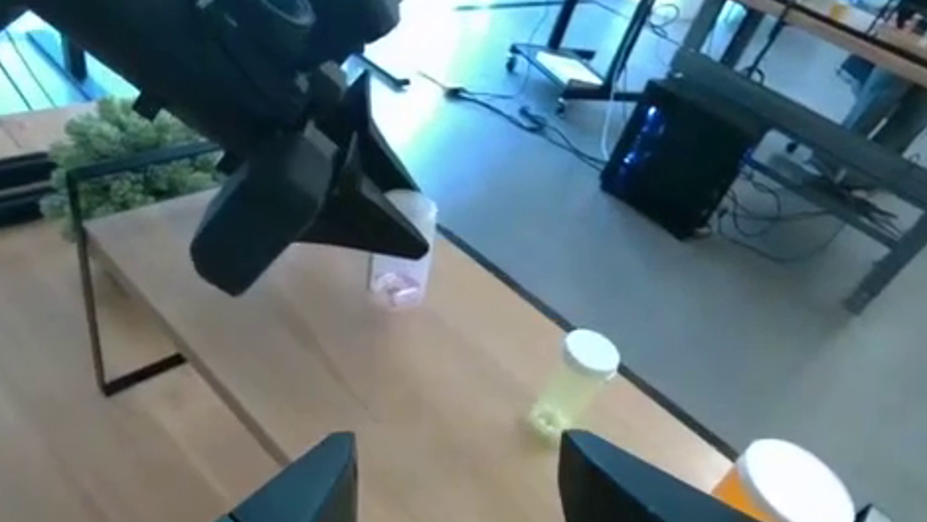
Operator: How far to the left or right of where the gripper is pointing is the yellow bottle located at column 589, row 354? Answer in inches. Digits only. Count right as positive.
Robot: +2.8
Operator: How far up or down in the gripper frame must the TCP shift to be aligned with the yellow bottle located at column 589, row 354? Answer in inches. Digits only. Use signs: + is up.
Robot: -1.9
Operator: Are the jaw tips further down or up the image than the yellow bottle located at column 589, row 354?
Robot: down
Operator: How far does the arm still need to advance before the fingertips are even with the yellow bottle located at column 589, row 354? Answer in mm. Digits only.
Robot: 174
